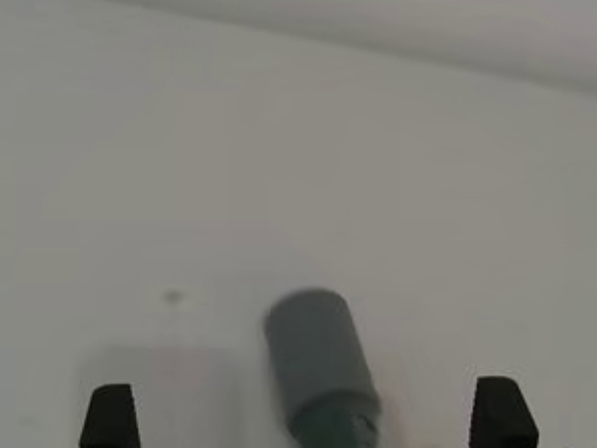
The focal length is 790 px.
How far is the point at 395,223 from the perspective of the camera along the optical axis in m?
0.32

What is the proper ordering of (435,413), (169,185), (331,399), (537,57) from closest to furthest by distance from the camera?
(331,399) < (435,413) < (169,185) < (537,57)

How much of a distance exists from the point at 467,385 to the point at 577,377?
40mm

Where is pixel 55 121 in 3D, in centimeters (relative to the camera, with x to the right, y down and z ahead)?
(-10.5, -4.4, 34.4)

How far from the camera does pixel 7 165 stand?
325 millimetres

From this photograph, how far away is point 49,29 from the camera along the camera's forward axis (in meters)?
0.38

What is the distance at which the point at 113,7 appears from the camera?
397 mm

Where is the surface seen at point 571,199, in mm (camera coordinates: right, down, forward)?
(113, -10, 331)

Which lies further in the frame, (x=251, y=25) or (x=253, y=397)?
(x=251, y=25)

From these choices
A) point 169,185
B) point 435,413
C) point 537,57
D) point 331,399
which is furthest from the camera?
point 537,57

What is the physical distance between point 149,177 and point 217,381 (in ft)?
0.33

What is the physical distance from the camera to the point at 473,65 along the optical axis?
401 mm

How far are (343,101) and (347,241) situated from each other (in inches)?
3.20

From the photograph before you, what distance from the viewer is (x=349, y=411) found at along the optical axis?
22.1 centimetres

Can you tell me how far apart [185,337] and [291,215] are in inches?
2.78

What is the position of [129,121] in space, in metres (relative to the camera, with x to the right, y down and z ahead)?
(-0.074, -0.044, 0.347)

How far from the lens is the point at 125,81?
0.36 metres

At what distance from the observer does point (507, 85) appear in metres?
0.38

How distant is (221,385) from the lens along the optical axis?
26.3 cm

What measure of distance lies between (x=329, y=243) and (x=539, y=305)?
3.24 inches

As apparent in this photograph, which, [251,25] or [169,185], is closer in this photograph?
[169,185]

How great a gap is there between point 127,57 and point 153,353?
0.16m
